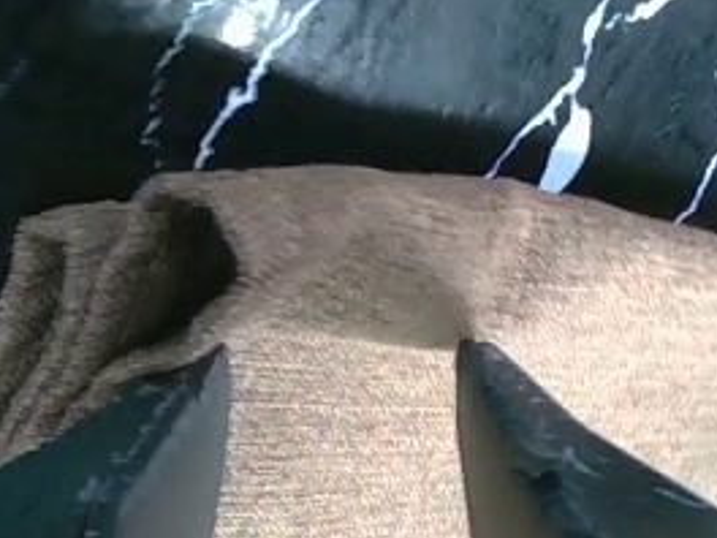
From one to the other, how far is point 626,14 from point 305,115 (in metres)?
0.057

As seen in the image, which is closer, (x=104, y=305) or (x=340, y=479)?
(x=104, y=305)

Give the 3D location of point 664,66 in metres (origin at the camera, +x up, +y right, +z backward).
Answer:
(0.034, 0.051, -0.175)

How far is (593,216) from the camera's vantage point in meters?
0.169

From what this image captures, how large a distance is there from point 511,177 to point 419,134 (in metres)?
0.023

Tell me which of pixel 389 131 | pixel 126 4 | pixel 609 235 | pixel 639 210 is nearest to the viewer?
pixel 126 4

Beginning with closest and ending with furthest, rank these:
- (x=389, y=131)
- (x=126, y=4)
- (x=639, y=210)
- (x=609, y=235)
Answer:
(x=126, y=4), (x=389, y=131), (x=609, y=235), (x=639, y=210)

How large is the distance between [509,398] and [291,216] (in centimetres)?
3.6

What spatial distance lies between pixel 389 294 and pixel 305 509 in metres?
0.048

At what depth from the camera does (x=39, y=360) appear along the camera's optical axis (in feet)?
0.446

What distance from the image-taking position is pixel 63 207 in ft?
0.420

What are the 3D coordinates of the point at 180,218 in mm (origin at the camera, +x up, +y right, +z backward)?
(6, -22, -131)

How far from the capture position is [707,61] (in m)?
0.181

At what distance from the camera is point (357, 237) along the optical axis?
14.3cm

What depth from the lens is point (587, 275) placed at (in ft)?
0.582

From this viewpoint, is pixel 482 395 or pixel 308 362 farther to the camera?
pixel 308 362

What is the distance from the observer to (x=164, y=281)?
0.449 ft

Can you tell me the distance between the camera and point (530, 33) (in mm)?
155

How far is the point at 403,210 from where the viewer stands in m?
0.144

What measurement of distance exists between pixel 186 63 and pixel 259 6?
1.1 centimetres

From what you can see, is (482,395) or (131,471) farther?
(482,395)

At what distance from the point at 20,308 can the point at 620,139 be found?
102 mm

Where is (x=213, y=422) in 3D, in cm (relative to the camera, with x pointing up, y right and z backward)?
(-2.0, -1.9, -13.8)
